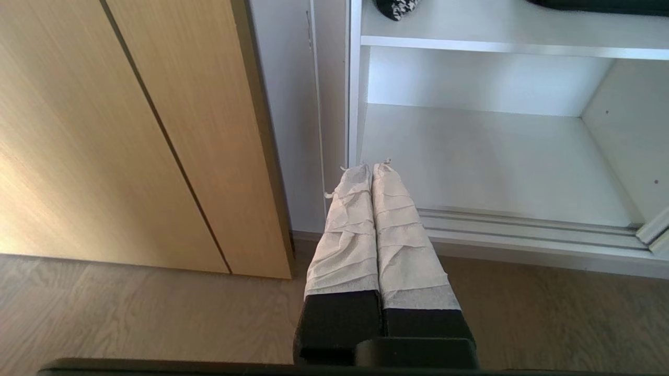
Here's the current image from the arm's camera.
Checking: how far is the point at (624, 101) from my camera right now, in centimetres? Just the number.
98.9

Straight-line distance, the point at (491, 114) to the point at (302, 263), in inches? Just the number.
34.4

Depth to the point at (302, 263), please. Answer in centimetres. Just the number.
88.6

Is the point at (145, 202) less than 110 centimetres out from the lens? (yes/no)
Yes

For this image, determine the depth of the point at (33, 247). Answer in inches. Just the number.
34.5

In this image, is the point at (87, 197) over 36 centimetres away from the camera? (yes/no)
Yes

